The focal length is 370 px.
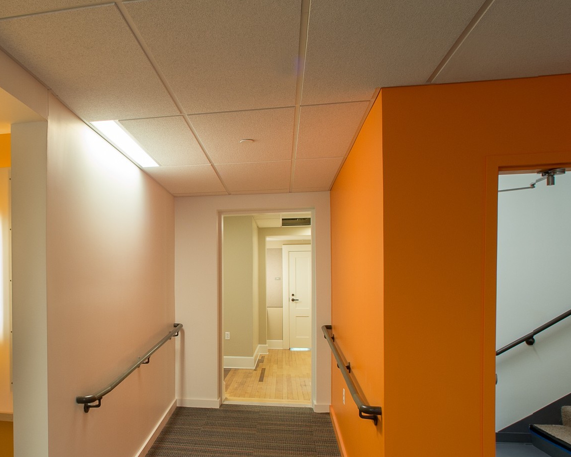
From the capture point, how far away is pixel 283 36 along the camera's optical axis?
1627 mm

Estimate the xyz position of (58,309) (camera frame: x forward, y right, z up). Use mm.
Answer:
(1835, -1243, -454)

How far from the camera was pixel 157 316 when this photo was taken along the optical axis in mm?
3690

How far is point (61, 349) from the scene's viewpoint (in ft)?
5.93

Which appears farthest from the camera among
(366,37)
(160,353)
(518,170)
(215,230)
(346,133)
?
(215,230)

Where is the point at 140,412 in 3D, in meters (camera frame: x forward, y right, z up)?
(2.91, -1.30, -1.65)

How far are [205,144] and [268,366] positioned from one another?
500 centimetres

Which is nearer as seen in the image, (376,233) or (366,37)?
(366,37)

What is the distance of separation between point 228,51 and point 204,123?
2.59ft

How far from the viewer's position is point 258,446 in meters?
3.16

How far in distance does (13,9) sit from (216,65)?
765mm

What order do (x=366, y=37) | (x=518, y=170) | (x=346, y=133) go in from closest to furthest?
(x=366, y=37) → (x=518, y=170) → (x=346, y=133)

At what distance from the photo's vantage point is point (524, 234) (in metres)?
4.02

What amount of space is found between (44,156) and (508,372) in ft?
14.5

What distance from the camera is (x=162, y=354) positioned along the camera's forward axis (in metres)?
3.72

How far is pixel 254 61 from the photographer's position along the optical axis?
70.1 inches

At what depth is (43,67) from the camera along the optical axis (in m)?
1.75

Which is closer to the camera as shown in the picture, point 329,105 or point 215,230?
point 329,105

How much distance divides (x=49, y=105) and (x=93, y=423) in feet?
6.11

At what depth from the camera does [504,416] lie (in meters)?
3.67

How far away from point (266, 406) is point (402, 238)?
3296mm

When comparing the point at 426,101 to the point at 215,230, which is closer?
the point at 426,101

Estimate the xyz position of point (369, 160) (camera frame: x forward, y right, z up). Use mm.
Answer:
(2354, 467, 359)
